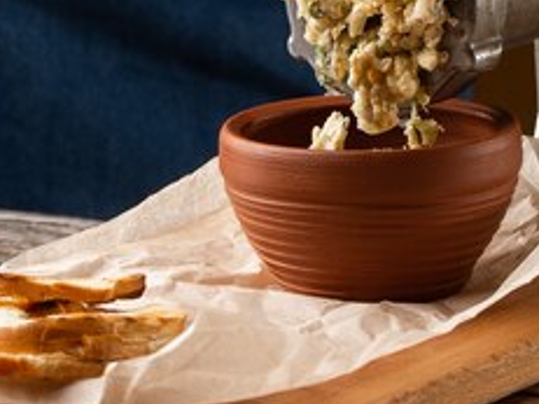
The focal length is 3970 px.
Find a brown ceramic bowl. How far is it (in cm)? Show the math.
Pixel: (369, 199)
Edge pixels: (227, 192), (507, 204)
Apparent size = sqrt((507 - 227)^2 + (204 - 192)^2) = 280 px
True size: about 10.5 cm
Depth = focal length * true size / apparent size = 3970 * 10.5 / 280 = 148.9 cm
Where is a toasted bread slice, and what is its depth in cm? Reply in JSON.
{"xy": [78, 330], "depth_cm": 138.7}
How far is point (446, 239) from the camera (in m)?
1.492
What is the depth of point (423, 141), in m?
1.524
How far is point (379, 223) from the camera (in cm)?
148.4
